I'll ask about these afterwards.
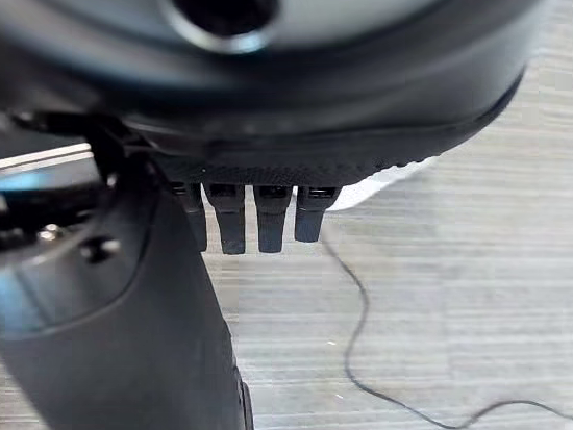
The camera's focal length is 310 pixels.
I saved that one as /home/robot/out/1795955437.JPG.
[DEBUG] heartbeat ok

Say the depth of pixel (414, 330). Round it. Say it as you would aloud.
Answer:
sixty-five centimetres
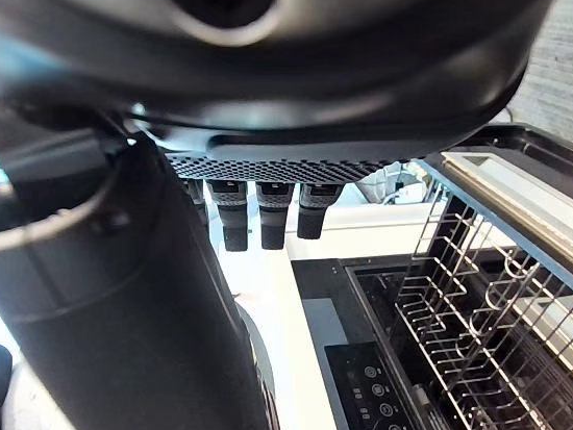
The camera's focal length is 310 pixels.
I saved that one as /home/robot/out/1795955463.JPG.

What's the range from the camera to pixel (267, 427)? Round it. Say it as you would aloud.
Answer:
nine centimetres
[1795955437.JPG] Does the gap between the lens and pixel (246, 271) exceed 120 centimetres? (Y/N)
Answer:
N
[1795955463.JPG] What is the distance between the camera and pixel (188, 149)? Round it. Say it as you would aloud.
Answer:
six centimetres
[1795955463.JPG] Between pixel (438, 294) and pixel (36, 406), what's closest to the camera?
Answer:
pixel (36, 406)
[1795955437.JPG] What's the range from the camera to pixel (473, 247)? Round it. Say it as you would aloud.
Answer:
seventy centimetres
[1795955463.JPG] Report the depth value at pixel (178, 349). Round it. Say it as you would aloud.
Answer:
six centimetres
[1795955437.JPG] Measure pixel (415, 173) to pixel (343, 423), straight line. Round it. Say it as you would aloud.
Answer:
fifty-three centimetres
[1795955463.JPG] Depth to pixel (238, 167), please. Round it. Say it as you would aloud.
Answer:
nine centimetres
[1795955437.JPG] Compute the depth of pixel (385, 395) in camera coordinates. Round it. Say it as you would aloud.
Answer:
sixty-two centimetres
